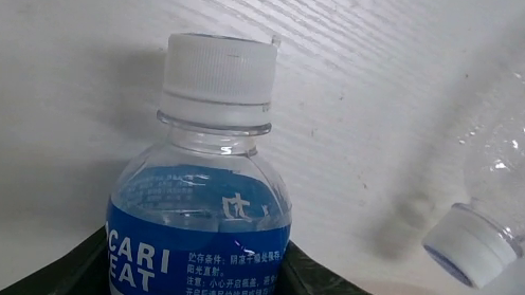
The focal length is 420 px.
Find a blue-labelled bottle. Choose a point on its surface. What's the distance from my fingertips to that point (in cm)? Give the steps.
Where the fingertips would meet: pixel (192, 234), depth ≈ 14.9 cm
Blue-labelled bottle: pixel (199, 215), depth ≈ 10.4 cm
Ahead = object depth − fingertip depth = 10.4 − 14.9 = -4.5 cm
Right of the fingertips ≈ 0.4 cm
Down from the fingertips ≈ -1.0 cm
Total distance = √(ahead² + right² + down²) = √((-4.5)² + 0.4² + (-1.0)²) = 4.6 cm
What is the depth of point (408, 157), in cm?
19.0
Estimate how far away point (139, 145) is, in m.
0.16
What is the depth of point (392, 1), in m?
0.16
